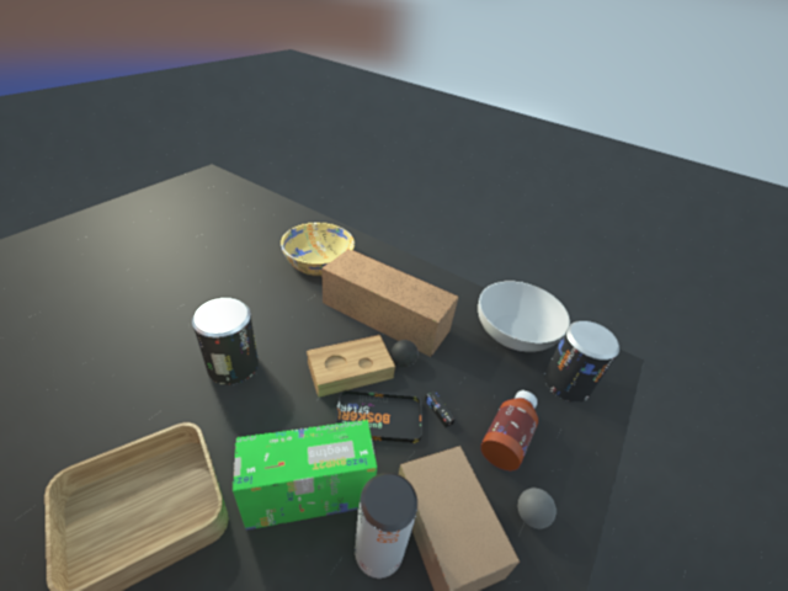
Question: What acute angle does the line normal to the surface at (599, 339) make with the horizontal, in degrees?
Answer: 90

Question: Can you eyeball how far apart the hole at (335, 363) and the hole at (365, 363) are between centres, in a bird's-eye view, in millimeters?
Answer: 44

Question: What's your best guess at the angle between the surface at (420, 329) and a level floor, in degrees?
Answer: 90

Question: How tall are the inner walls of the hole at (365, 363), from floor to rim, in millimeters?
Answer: 6

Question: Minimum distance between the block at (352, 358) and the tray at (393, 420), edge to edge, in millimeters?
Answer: 6

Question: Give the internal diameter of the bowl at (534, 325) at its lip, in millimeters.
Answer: 151

